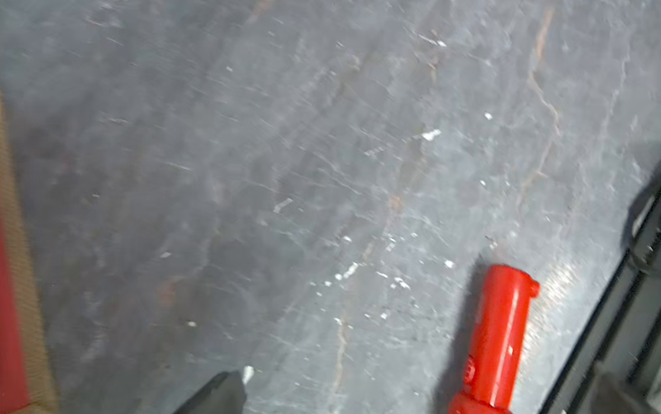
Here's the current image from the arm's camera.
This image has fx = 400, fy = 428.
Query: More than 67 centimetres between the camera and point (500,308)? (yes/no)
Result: no
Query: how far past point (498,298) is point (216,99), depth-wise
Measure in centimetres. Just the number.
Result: 8.4
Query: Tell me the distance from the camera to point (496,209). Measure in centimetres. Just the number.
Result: 31.5
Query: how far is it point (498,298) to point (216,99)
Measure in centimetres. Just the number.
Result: 27.4
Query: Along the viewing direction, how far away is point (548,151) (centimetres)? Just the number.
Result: 31.5
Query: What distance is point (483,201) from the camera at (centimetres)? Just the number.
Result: 31.7
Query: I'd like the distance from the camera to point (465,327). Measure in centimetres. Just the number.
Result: 30.5
